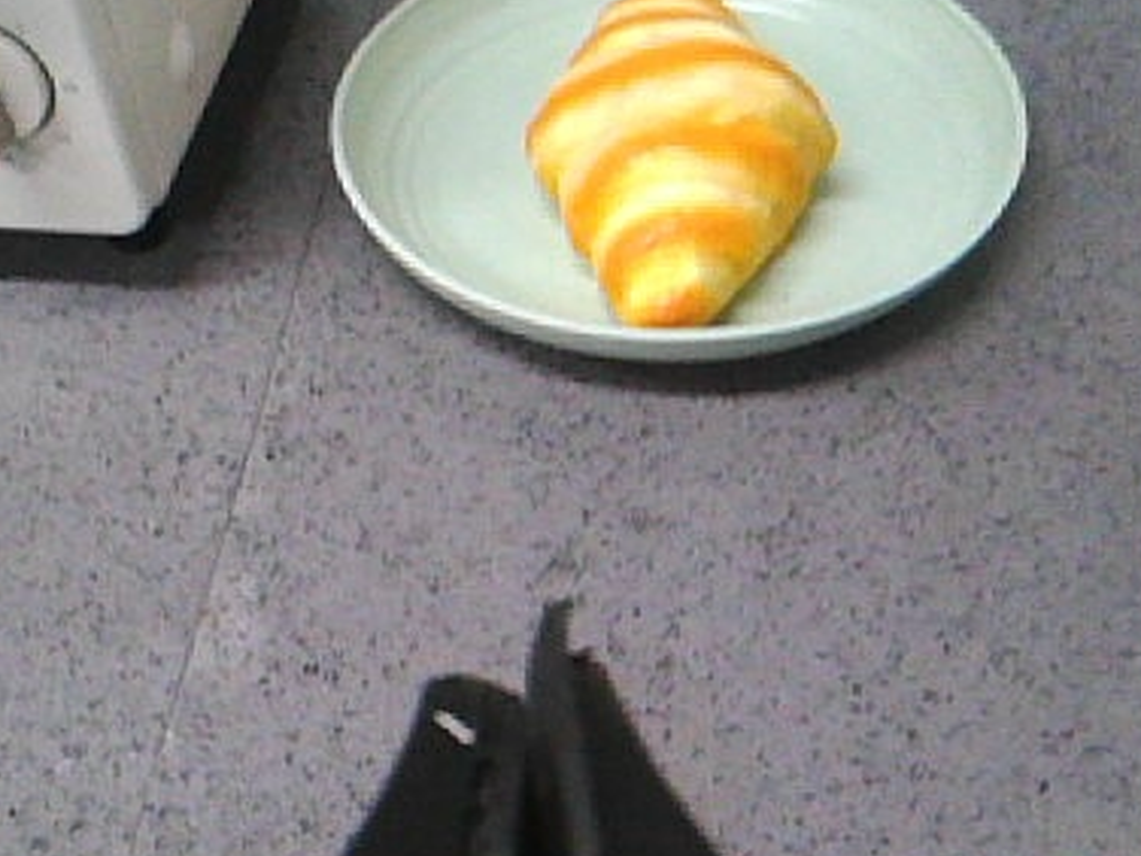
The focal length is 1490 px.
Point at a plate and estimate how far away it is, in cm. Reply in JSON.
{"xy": [444, 86], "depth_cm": 46.5}
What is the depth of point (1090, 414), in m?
0.375
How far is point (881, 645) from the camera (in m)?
0.333
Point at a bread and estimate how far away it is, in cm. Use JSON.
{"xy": [678, 147], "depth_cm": 38.6}
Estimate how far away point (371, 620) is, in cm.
34.6
